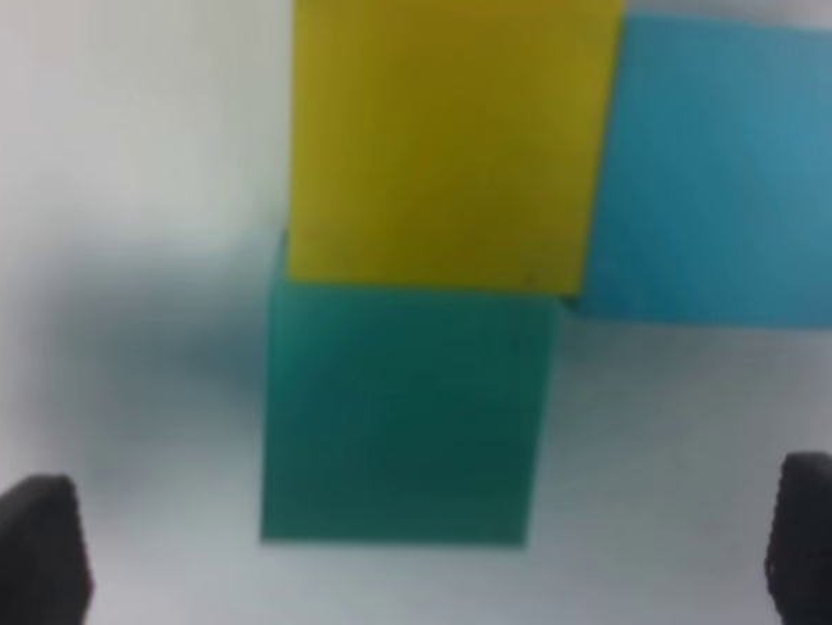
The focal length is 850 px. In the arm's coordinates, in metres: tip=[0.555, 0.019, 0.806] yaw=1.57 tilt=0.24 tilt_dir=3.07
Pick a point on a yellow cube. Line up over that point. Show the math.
Yellow cube: pixel (449, 124)
Going straight down, the gripper lands at: (403, 487)
Gap right in the image ≈ 0.005 m
Gap up in the image ≈ 0.053 m
Image right, in the arm's axes = (cos(yaw), sin(yaw)) = (cos(1.57), sin(1.57)) = (0.001, 1.000)
Image up, in the arm's axes = (-sin(yaw), cos(yaw)) = (-1.000, 0.001)
Move = gap right · image right + gap up · image up = 0.005 · (0.001, 1.000) + 0.053 · (-1.000, 0.001) = (-0.053, 0.005) m
Goal = tip + move = (0.555, 0.019) + (-0.053, 0.005) = (0.502, 0.024) m
Length of the move = √((-0.053)² + 0.005²) = 0.053 m
Lined up already (within 0.02 m)? 0.053 ≥ 0.02, so no
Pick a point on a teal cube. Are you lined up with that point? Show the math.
Teal cube: pixel (407, 409)
Going straight down, the gripper lands at: (403, 487)
Gap right in the image ≈ 0.001 m
Gap up in the image ≈ 0.012 m
Image right, in the arm's axes = (cos(yaw), sin(yaw)) = (cos(1.57), sin(1.57)) = (0.001, 1.000)
Image up, in the arm's axes = (-sin(yaw), cos(yaw)) = (-1.000, 0.001)
Move = gap right · image right + gap up · image up = 0.001 · (0.001, 1.000) + 0.012 · (-1.000, 0.001) = (-0.012, 0.001) m
Goal = tip + move = (0.555, 0.019) + (-0.012, 0.001) = (0.543, 0.020) m
Length of the move = √((-0.012)² + 0.001²) = 0.012 m
Lined up (within 0.02 m)? 0.012 < 0.02, so yes
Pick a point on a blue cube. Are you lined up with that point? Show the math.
Blue cube: pixel (712, 165)
Going straight down, the gripper lands at: (403, 487)
Gap right in the image ≈ 0.043 m
Gap up in the image ≈ 0.048 m
Image right, in the arm's axes = (cos(yaw), sin(yaw)) = (cos(1.57), sin(1.57)) = (0.001, 1.000)
Image up, in the arm's axes = (-sin(yaw), cos(yaw)) = (-1.000, 0.001)
Move = gap right · image right + gap up · image up = 0.043 · (0.001, 1.000) + 0.048 · (-1.000, 0.001) = (-0.048, 0.043) m
Goal = tip + move = (0.555, 0.019) + (-0.048, 0.043) = (0.507, 0.062) m
Length of the move = √((-0.048)² + 0.043²) = 0.064 m
Lined up (within 0.02 m)? 0.064 ≥ 0.02, so no
